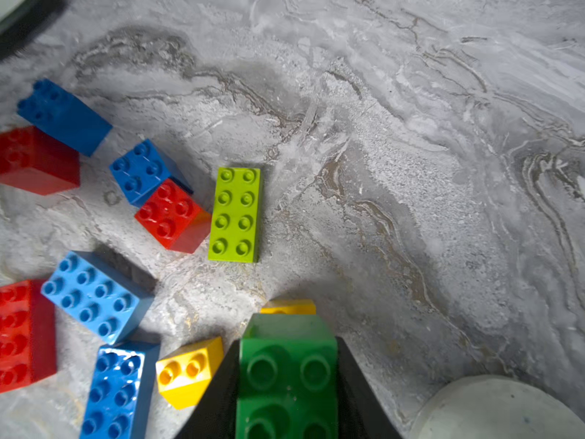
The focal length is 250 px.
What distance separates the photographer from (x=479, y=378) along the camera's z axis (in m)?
0.163

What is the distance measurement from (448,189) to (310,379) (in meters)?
0.178

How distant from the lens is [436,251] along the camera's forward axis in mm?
185

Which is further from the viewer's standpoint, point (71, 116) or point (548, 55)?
point (548, 55)

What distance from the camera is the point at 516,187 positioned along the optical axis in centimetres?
19.3

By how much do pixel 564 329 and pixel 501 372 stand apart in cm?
5.3

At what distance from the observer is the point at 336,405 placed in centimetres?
7.6

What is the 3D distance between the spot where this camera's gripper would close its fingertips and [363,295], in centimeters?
9.9

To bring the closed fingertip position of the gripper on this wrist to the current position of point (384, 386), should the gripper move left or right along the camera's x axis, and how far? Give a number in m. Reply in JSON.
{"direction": "right", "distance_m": 0.063}

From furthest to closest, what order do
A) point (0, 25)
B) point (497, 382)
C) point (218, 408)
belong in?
point (0, 25), point (497, 382), point (218, 408)

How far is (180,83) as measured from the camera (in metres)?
0.216

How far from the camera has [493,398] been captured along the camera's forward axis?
0.158 meters

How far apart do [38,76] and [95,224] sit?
152mm

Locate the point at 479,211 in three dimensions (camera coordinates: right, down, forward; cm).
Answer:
(14.2, -0.6, 19.0)

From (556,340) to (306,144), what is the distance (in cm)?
21.7

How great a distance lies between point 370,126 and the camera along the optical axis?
0.205 m

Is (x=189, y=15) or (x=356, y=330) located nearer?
(x=356, y=330)

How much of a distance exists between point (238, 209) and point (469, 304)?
0.576 feet

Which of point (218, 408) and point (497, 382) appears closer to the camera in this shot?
point (218, 408)

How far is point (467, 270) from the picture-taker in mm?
182

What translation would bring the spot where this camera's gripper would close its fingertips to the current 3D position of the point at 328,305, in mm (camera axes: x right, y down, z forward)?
(27, 9, 83)

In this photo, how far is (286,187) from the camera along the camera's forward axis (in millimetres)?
197

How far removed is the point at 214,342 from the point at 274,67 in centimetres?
21.3

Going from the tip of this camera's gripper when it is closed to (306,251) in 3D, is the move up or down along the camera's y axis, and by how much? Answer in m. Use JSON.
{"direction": "up", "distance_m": 0.027}

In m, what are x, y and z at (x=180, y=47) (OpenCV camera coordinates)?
(-0.104, -0.149, 0.223)

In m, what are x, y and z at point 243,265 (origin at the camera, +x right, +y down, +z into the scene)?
(-0.037, 0.032, 0.186)

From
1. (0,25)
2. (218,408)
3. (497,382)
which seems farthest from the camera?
(0,25)
